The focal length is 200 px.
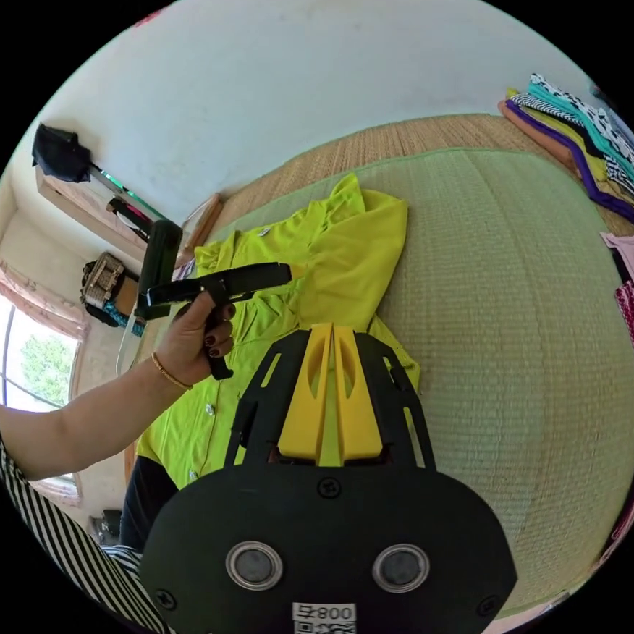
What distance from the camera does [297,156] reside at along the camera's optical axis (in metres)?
0.614

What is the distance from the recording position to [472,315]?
0.554ft

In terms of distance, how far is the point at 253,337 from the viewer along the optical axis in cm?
32.6

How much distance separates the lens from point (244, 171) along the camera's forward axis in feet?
2.302

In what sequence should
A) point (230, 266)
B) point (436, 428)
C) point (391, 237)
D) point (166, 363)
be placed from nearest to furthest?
point (436, 428) < point (166, 363) < point (391, 237) < point (230, 266)

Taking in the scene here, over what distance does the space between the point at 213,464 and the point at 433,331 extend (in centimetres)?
38.1

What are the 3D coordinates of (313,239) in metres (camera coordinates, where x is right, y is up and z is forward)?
(-0.008, 0.138, 0.347)

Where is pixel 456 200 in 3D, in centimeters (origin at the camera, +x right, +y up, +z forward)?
(20.2, 17.8, 23.0)

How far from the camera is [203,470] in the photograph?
25.9 cm

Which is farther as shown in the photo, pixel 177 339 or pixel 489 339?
pixel 177 339

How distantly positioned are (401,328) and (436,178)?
28.3 centimetres

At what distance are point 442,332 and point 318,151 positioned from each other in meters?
0.680

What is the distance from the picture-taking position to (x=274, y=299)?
1.079ft

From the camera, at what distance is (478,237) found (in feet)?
0.633

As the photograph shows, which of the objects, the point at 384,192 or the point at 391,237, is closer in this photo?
the point at 391,237

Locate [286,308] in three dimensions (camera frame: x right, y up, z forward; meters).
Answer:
(-0.045, 0.013, 0.305)

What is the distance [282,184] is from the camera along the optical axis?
0.557 metres

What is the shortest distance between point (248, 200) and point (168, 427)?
29.33 inches

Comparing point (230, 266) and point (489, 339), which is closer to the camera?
point (489, 339)

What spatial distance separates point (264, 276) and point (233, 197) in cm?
83.7

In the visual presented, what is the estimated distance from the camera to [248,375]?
0.297 m

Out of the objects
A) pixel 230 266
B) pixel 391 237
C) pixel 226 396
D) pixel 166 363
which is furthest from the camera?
pixel 230 266

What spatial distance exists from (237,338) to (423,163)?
48.9 centimetres
